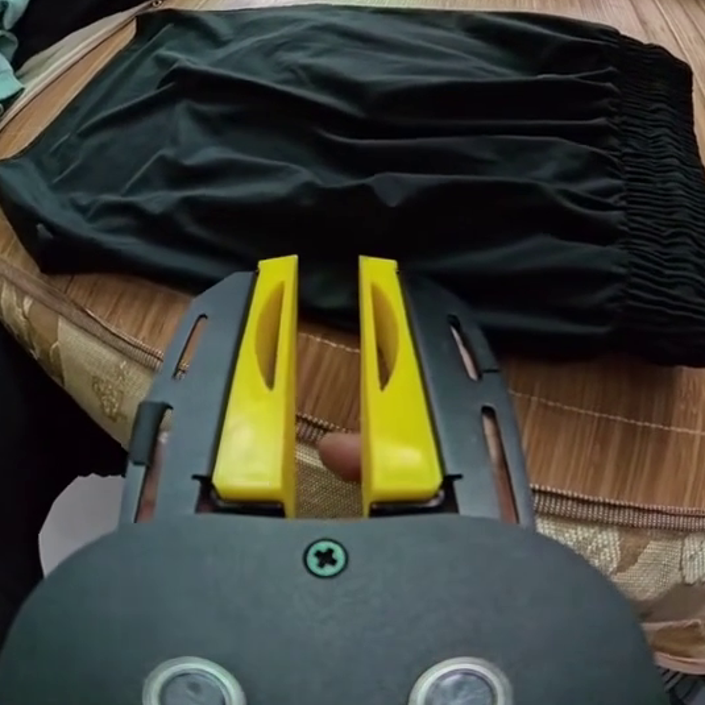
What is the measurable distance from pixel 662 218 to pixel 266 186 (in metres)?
0.227

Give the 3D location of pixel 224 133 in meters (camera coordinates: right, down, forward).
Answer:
(-0.099, -0.165, 0.236)

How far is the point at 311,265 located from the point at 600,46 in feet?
0.787

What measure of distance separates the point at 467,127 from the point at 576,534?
0.744 feet

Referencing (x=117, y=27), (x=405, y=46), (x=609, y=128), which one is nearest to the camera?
(x=609, y=128)

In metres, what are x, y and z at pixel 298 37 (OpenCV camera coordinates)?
(-0.046, -0.270, 0.237)

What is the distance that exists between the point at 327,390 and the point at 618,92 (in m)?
0.249

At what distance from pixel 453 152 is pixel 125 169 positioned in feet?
0.906

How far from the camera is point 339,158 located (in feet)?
0.683

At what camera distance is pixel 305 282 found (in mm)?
192

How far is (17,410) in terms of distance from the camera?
27.4cm

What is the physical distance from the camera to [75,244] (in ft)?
0.742

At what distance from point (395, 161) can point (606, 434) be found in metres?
0.188

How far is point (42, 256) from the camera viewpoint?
0.234m

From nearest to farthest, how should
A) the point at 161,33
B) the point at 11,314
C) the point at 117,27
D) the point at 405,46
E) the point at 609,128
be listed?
the point at 609,128, the point at 405,46, the point at 11,314, the point at 161,33, the point at 117,27

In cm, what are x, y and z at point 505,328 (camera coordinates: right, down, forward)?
(7.1, -0.9, 16.3)

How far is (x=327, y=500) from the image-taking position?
0.180 meters

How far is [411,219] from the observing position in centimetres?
17.4

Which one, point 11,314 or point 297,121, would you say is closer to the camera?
point 297,121

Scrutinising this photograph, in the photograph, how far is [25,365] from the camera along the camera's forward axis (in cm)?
29.4

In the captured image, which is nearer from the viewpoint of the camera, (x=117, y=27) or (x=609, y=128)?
(x=609, y=128)

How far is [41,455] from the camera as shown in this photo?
29.5 centimetres

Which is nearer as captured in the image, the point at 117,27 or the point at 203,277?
the point at 203,277
